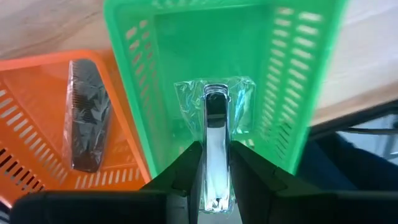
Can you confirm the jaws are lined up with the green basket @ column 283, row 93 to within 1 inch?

no

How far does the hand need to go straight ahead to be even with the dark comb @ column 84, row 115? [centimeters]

6.6 centimeters

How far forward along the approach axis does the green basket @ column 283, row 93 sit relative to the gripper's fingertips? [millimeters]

50 millimeters

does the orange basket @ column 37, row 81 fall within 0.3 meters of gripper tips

yes

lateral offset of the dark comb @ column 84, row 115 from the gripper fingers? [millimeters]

111 millimeters left

